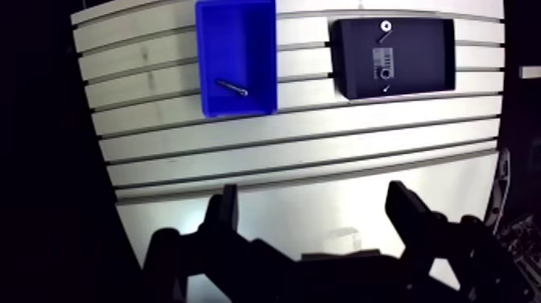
which one closer to camera, the spot at pixel (349, 73) or the spot at pixel (298, 254)? Reply in plain English.
Answer: The spot at pixel (349, 73) is nearer.
which one closer to camera, the spot at pixel (149, 217) or the black tray @ (418, 57)? Reply in plain English.
Answer: The black tray @ (418, 57) is nearer.
i need the depth for the desk @ (306, 153)
Reply in plain English.
Answer: Looks like 51.8 cm.
depth of the spot at pixel (286, 150)
Reply in plain English.
Answer: Around 51.4 cm.
If I'm looking through this camera, how far away is the spot at pixel (361, 195)? Reply in plain English.
Answer: Somewhere near 54.5 cm.
